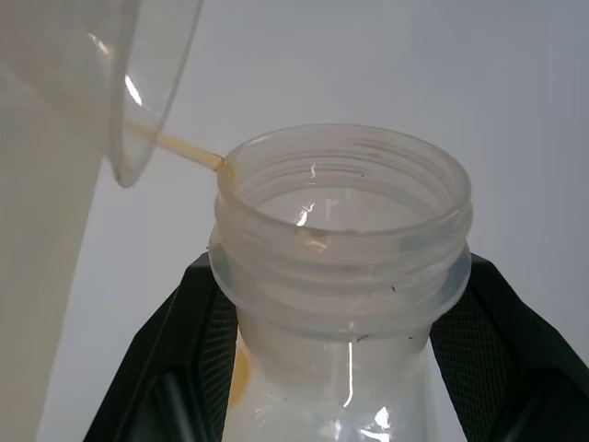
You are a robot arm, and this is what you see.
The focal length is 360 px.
Input: Estimate the distance from the camera to the point at x=487, y=270. No need to be exact. Reply in plain English.
Output: Looking through the camera, the point at x=487, y=270 is about 0.07 m away.
Input: What's the length of the vector from the point at x=478, y=384 to the point at x=206, y=297? No need to be exact. Reply in plain English.
Output: The point at x=478, y=384 and the point at x=206, y=297 sit about 0.05 m from each other.
Input: Where along the depth axis is the point at x=461, y=362, counting from the camera? No need to be exact. Reply in plain English.
Output: The point at x=461, y=362 is at a depth of 0.07 m.
Input: Depth estimate for the point at x=516, y=364, please. No need to be exact. Reply in plain English.
Output: Along the camera's viewing axis, the point at x=516, y=364 is 0.06 m out.
Input: What's the z-distance of the point at x=480, y=387 from the camera? No need to be exact. Reply in plain English.
Output: From where the picture was taken, the point at x=480, y=387 is about 0.07 m away.
